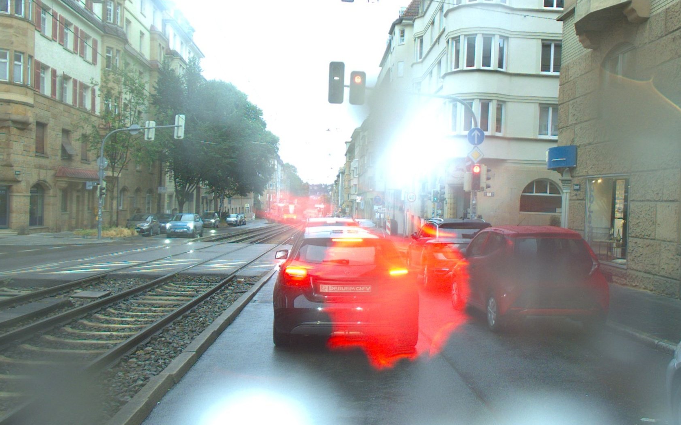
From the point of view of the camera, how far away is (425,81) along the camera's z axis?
47150 mm

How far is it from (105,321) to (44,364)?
9.56 feet

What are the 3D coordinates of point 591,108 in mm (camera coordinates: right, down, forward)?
(6598, -2598, 17265)

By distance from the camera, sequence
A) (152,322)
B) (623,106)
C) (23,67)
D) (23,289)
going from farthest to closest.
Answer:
(23,67) → (623,106) → (23,289) → (152,322)

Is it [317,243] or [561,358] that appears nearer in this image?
[317,243]

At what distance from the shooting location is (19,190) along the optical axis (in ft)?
115

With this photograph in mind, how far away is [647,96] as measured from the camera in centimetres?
1425

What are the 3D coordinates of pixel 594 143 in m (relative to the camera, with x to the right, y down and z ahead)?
(6.57, -1.72, 16.99)

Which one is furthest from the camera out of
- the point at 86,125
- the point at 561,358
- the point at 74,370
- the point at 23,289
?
the point at 86,125

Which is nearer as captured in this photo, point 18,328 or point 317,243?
point 317,243

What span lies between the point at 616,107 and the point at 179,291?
37.9 feet

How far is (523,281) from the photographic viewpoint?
9.02 metres

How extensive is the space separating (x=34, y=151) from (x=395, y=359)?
113 feet

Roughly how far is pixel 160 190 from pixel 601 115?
52693 millimetres

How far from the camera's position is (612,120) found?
15915mm

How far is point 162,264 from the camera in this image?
62.3ft

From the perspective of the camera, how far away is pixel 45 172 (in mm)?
37982

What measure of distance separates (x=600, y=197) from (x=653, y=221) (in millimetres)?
3500

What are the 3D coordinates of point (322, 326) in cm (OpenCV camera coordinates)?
(-21, 125, 749)

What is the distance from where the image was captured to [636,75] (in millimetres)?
14543

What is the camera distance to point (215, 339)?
8238 mm

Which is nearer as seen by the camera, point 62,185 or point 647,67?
point 647,67

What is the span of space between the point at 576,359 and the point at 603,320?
2.36 feet
